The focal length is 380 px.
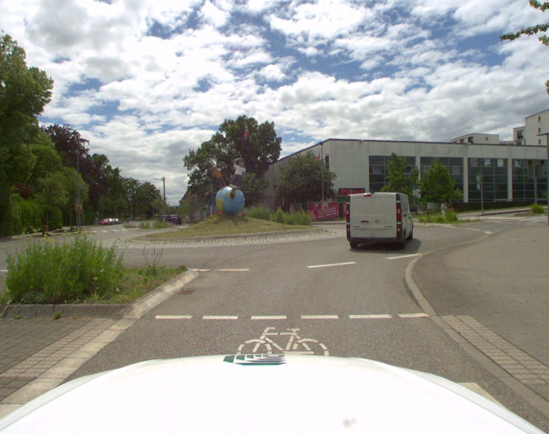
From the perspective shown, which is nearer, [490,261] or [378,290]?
[378,290]

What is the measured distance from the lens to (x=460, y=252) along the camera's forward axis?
1071 cm

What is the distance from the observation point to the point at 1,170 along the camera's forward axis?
28057mm

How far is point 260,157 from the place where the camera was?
196ft

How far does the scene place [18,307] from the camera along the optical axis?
564cm

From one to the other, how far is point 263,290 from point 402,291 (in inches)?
98.5

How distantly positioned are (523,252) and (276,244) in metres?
8.03

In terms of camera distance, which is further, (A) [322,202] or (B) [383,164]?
(B) [383,164]

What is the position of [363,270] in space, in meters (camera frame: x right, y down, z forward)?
(2.05, 1.24, 8.96)

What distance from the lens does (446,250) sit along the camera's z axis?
11.3 meters

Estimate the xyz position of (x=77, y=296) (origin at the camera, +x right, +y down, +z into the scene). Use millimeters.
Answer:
(-3335, 1326, 6132)

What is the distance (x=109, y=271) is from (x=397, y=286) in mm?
5309

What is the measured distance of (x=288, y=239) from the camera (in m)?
16.8

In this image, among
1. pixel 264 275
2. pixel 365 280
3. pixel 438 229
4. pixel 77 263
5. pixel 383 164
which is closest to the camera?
pixel 77 263

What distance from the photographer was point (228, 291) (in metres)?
7.03

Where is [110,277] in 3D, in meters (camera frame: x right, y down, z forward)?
(-3.14, 1.13, 6.95)

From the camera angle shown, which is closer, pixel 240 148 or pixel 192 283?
pixel 192 283

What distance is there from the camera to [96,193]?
76.8 m

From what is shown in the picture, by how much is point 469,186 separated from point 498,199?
5.54 m

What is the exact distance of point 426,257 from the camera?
10.1 m

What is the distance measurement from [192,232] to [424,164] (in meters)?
41.9

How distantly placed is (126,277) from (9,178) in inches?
1216

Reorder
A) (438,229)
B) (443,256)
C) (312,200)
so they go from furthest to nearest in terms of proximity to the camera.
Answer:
(312,200) → (438,229) → (443,256)
